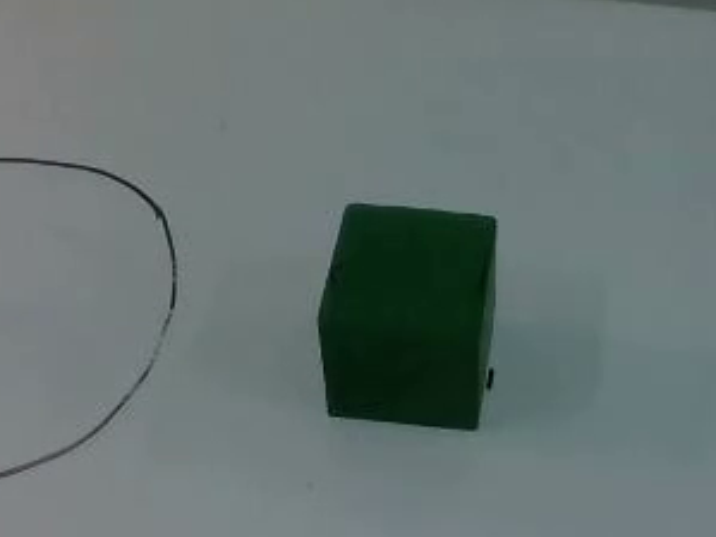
- Camera distance of the green cube at x=408, y=317? I need it in mm. Just the number.
= 432
- How far from the camera would you say the point at x=197, y=348 is? I need it in mm. Just the number.
= 495
- If you stretched a string from the point at x=367, y=245 straight to the green cube at x=408, y=317, how long would it be? I need it in mm. Just the number.
= 32
- Can you estimate how far the point at x=456, y=87 is from the point at x=278, y=403? I need it in mm. Just the number.
= 169
- The point at x=597, y=257: less than 1000 millimeters from camera? (yes/no)
= yes
